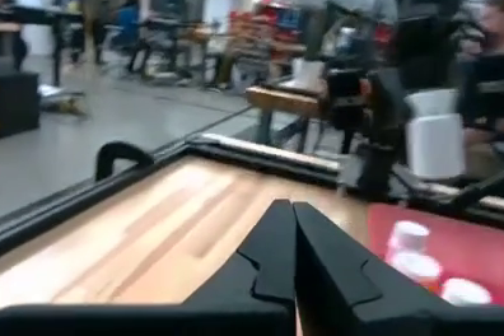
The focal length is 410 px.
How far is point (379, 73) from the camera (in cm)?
40.7
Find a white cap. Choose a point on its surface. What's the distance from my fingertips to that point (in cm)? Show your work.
Where the fingertips would meet: pixel (296, 224), depth ≈ 11.0 cm
White cap: pixel (463, 293), depth ≈ 35.6 cm
Ahead = object depth - fingertip depth = 35.6 - 11.0 = 24.6 cm
Right of the fingertips ≈ 16.9 cm
Down from the fingertips ≈ 10.4 cm
Total distance = √(ahead² + right² + down²) = √(24.6² + 16.9² + 10.4²) = 31.6 cm
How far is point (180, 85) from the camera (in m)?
5.61
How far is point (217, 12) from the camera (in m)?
5.28
